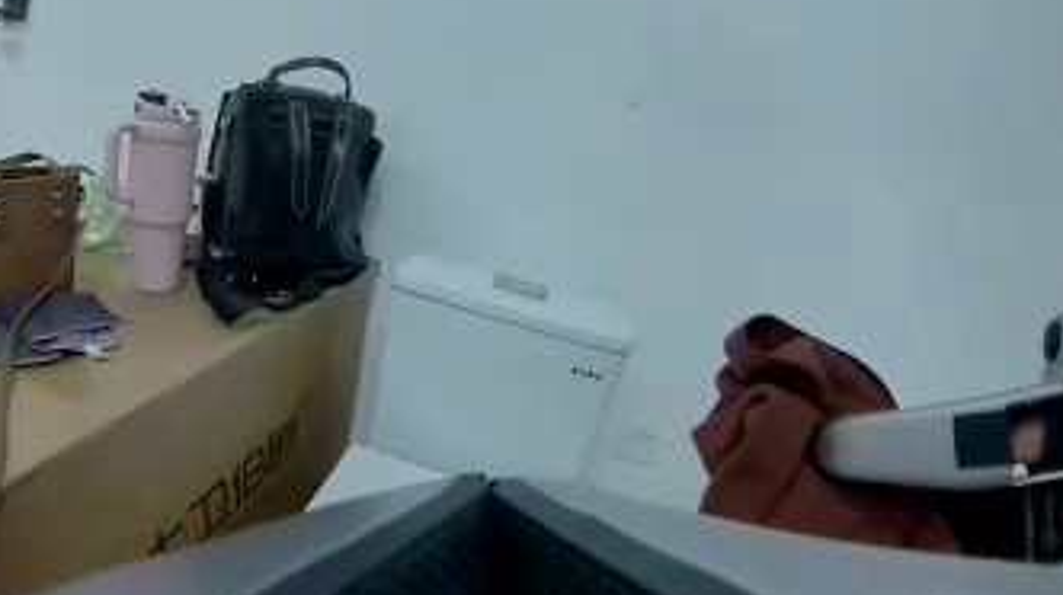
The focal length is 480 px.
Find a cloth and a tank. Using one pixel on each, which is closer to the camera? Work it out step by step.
Cloth: at (789, 423), depth ≈ 17.1 cm
Tank: at (504, 369), depth ≈ 68.3 cm
Comparison: 17.1 < 68.3
Closer: cloth
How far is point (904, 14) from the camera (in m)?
0.675
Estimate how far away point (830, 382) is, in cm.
17.6
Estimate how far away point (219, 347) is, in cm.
51.0
